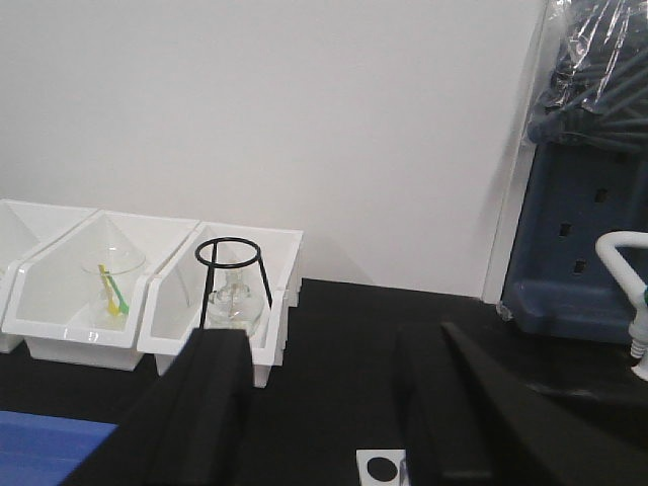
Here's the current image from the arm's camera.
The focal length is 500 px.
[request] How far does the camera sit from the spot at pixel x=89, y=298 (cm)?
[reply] 64.7 cm
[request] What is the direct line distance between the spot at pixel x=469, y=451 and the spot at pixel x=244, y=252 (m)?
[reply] 0.594 m
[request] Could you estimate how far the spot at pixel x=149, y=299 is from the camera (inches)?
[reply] 22.3 in
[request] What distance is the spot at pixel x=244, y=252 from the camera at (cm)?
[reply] 65.6 cm
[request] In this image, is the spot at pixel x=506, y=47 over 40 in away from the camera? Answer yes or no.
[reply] No
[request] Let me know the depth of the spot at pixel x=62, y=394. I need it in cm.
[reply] 55.8 cm
